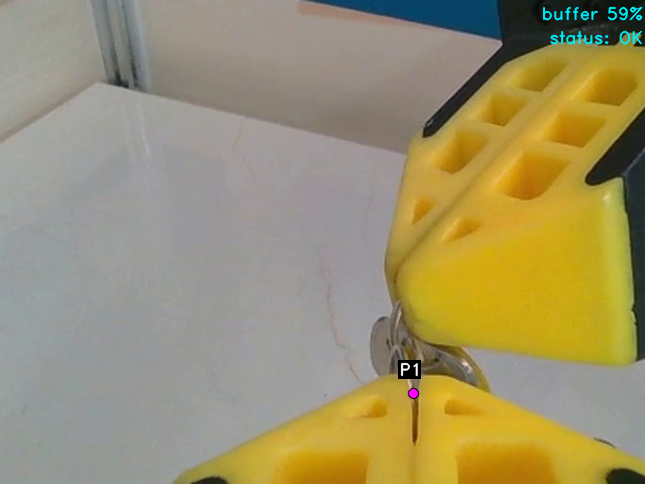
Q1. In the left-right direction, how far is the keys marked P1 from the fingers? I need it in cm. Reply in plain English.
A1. The arm's lateral step to align the jaws with the keys marked P1 is 0.1 cm to the left.

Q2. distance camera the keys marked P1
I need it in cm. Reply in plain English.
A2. In this image, the depth of the keys marked P1 is roughly 8.5 cm.

